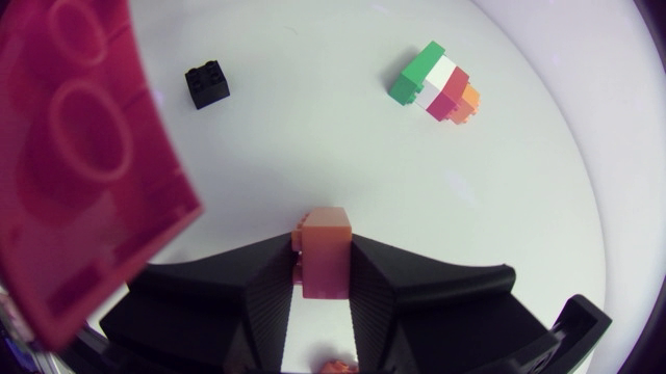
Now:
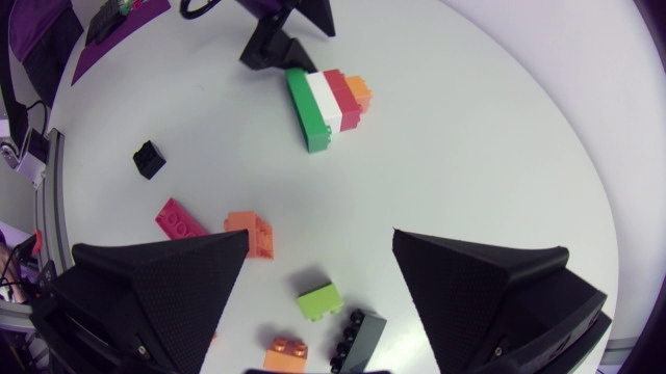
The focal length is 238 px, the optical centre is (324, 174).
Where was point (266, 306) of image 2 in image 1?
[333, 320]
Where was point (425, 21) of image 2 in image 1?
[507, 62]
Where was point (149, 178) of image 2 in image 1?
[199, 107]
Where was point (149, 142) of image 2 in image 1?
[216, 63]
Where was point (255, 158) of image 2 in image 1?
[357, 131]
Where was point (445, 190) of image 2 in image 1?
[517, 227]
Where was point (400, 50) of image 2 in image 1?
[491, 80]
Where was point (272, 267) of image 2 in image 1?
hidden
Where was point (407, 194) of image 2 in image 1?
[492, 221]
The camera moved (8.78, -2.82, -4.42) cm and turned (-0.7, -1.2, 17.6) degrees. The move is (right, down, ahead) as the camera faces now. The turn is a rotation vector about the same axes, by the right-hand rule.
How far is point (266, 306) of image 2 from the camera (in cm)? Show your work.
Same point in image 1: (333, 320)
Lens distortion: too large to triangulate
Depth by eye ≈ 18.0 cm
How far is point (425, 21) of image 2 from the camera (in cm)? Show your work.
Same point in image 1: (507, 62)
Lens distortion: too large to triangulate
Depth by eye ≈ 35.1 cm
